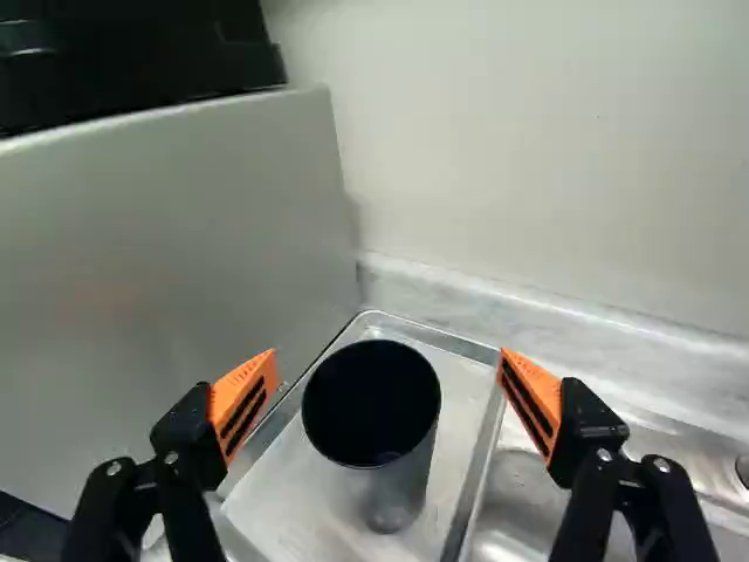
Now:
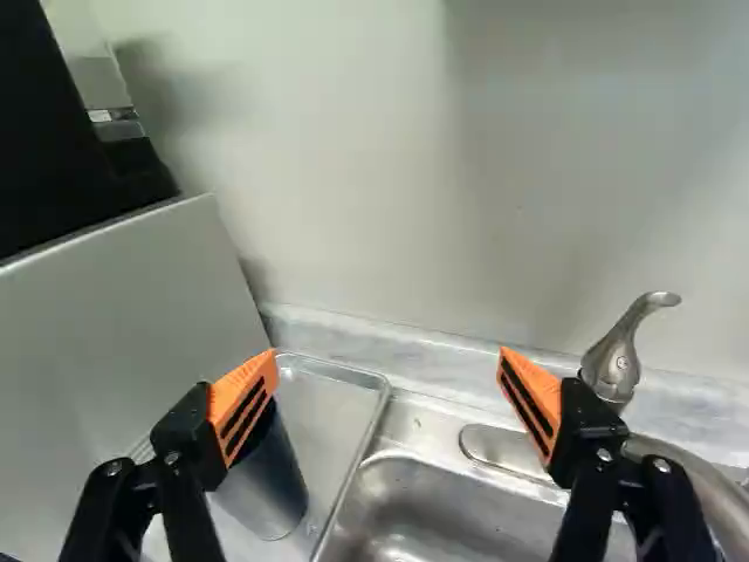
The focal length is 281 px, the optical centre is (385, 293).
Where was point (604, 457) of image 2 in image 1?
on the gripper
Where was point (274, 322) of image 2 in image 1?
[366, 273]
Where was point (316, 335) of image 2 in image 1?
[415, 292]
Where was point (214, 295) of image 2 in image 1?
[318, 227]
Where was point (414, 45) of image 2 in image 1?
out of view
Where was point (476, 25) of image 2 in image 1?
out of view
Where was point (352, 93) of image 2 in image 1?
out of view
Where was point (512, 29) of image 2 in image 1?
out of view
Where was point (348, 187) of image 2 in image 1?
[516, 83]
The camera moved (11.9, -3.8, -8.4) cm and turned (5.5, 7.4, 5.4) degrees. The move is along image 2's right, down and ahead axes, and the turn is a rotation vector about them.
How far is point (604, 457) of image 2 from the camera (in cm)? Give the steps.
Same point in image 1: it moves with the camera, so can't triangulate
Estimated depth ≈ 10.2 cm
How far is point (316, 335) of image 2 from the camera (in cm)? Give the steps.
Same point in image 1: (415, 292)
Lens distortion: small
Without the rotation = (415, 292) rotated by (-5.5, -7.4, -5.4) degrees = (380, 318)
Disparity in x = 380 − 316 = 64 px
Pixels from centre = 380 − 385 = -5 px
Depth = (focal length × move right − pixels from centre × move ahead) ÷ disparity = (281 × 11.9 − (-5) × (-8.4)) ÷ 64 = (3343.9 − 42) ÷ 64 = 3301.9 ÷ 64 = 51.6 cm
